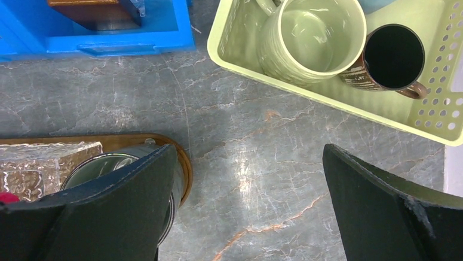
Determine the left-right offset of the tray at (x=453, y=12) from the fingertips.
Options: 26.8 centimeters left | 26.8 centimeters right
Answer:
26.8 centimeters right
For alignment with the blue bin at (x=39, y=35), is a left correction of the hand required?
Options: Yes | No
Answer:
Yes
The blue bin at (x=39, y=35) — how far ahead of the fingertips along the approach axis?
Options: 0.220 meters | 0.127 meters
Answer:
0.127 meters
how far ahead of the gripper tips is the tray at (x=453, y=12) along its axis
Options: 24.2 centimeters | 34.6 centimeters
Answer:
24.2 centimeters
